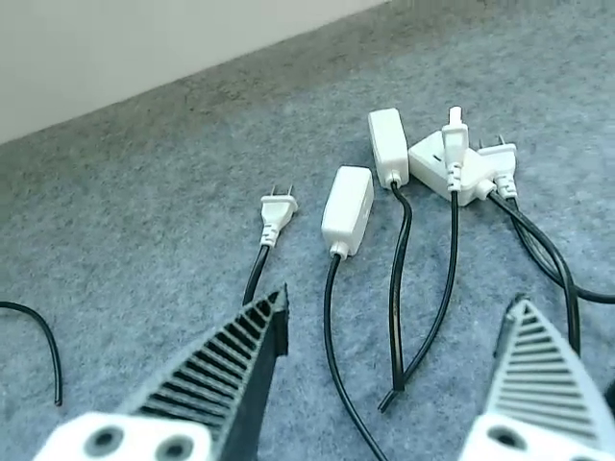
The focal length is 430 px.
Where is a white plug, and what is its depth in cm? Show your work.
Pixel: (351, 196)
Opposite edges: (335, 253), (359, 167)
Size in pixels = √((359 - 335)² + (253 - 167)²) = 89 px
Actual size ≈ 5.5 cm
Distance from the camera = focal length × actual size / size in pixels = 430 × 5.5 / 89 = 26.6 cm
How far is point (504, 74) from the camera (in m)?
0.325
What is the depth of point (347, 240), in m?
0.244
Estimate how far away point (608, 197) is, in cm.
24.4
